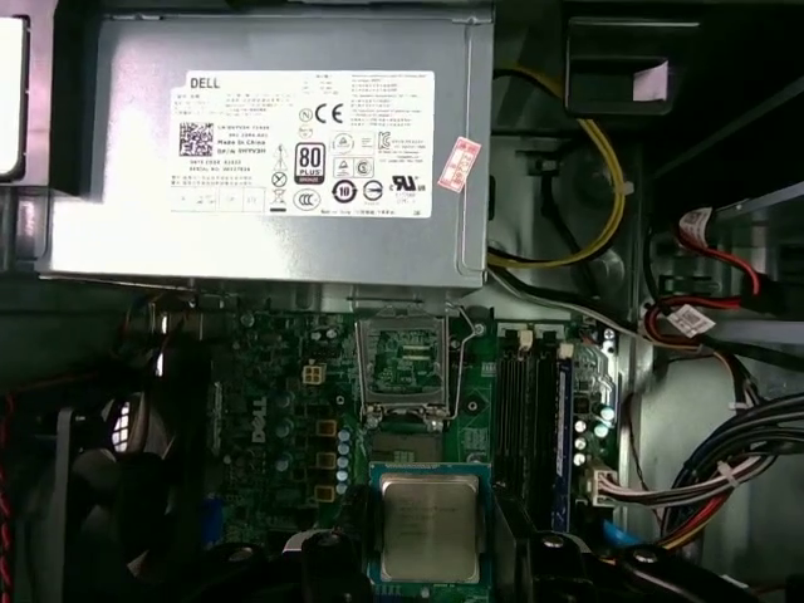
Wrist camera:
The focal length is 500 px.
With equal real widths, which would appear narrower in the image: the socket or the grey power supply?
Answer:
The socket.
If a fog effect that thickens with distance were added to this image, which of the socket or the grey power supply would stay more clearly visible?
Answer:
The grey power supply.
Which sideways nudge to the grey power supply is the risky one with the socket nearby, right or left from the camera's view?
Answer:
Right.
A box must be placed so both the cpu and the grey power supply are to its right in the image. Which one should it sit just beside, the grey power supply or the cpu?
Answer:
The grey power supply.
